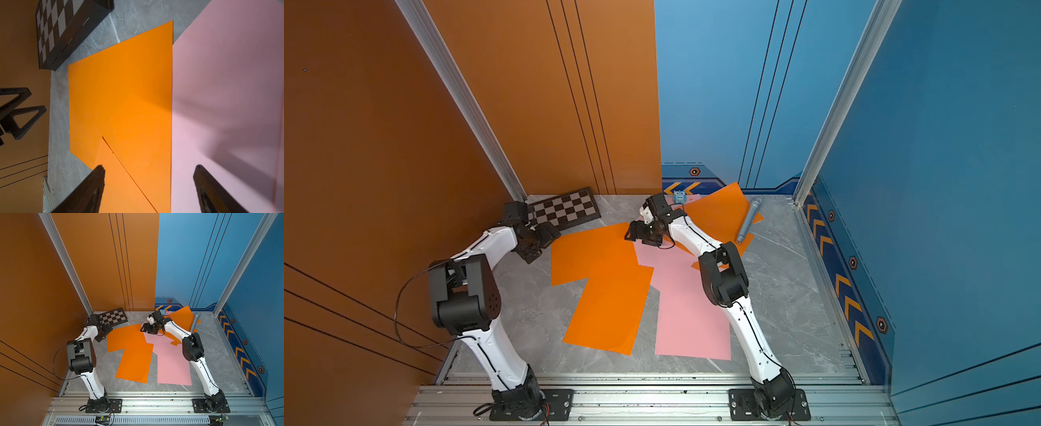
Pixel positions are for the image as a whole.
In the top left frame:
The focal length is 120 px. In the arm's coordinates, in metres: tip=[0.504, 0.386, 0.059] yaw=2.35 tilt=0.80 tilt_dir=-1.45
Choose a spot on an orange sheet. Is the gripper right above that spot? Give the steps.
Orange sheet: at (122, 90)
Going straight down, the gripper lands at: (176, 153)
Offset right in the picture ≈ -0.087 m
Offset up in the picture ≈ 0.066 m
Picture right, in the arm's axes = (cos(yaw), sin(yaw)) = (cos(2.35), sin(2.35)) = (-0.703, 0.711)
Picture up, in the arm's axes = (-sin(yaw), cos(yaw)) = (-0.711, -0.703)
Move = offset right · picture right + offset up · picture up = -0.087 · (-0.703, 0.711) + 0.066 · (-0.711, -0.703) = (0.014, -0.108) m
New position = tip + move = (0.504, 0.386) + (0.014, -0.108) = (0.518, 0.278) m
Length of the move = √(0.014² + (-0.108)²) = 0.109 m
Lined up (within 0.02 m)? 0.109 ≥ 0.02, so no
